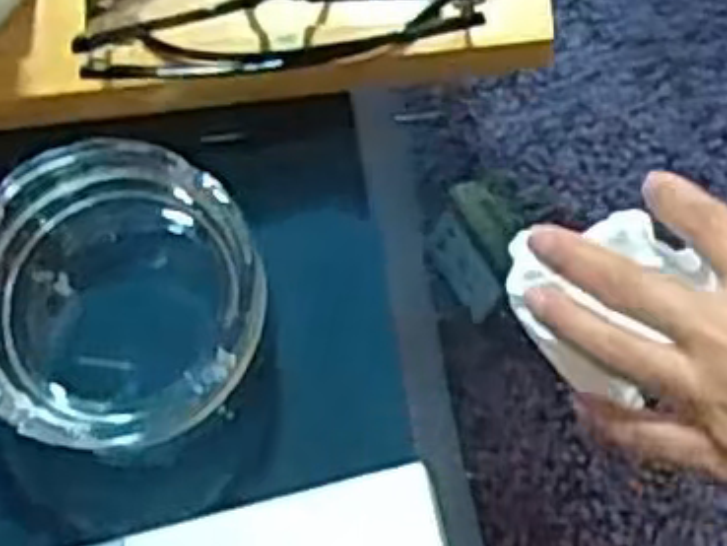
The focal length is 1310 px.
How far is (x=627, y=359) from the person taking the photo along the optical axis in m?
0.408

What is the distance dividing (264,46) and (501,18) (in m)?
0.089

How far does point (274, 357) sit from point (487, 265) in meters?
0.421

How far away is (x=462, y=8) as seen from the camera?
45.8 cm

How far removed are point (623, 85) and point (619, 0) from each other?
0.071 metres

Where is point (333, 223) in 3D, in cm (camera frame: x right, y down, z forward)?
(-1.1, -2.0, 51.9)

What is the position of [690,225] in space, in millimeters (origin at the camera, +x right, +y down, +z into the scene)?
(107, -15, 419)

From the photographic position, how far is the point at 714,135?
3.125ft

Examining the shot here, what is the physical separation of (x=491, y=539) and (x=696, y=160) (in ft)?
1.030

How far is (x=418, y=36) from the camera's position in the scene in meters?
0.460

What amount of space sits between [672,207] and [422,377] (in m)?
0.569

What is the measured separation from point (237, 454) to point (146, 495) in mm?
37

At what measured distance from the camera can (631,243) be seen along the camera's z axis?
45.3 centimetres

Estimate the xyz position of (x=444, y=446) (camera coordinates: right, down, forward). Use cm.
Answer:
(6.0, 12.7, 96.6)

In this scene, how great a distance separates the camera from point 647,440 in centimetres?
40.6

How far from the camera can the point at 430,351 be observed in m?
0.992

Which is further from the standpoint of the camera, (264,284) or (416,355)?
(416,355)

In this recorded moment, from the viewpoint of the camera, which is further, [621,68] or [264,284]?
[621,68]

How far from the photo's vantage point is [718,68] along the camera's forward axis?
37.84 inches

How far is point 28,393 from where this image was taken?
1.556 feet
